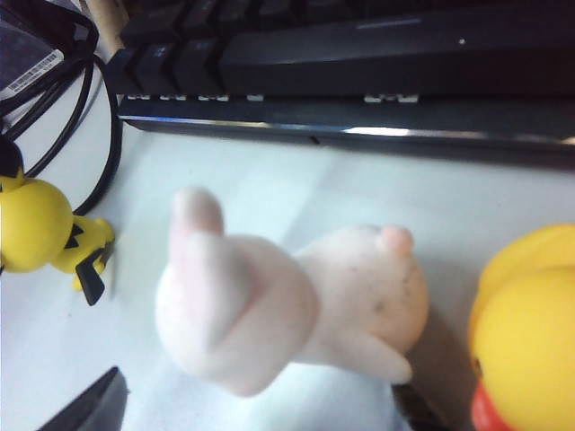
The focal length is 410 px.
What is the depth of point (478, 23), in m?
0.092
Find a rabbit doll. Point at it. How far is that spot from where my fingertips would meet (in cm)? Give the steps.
Where the fingertips would meet: at (254, 373), depth ≈ 9.6 cm
Rabbit doll: at (279, 306), depth ≈ 8.0 cm
Forward = object depth − fingertip depth = 8.0 − 9.6 = -1.6 cm
Right of the fingertips ≈ 0.6 cm
Down from the fingertips ≈ -1.9 cm
Total distance = √(forward² + right² + down²) = √((-1.6)² + 0.6² + (-1.9)²) = 2.6 cm
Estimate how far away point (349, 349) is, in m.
0.087
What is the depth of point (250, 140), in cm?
16.3
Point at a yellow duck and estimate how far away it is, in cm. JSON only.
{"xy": [526, 333], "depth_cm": 6.2}
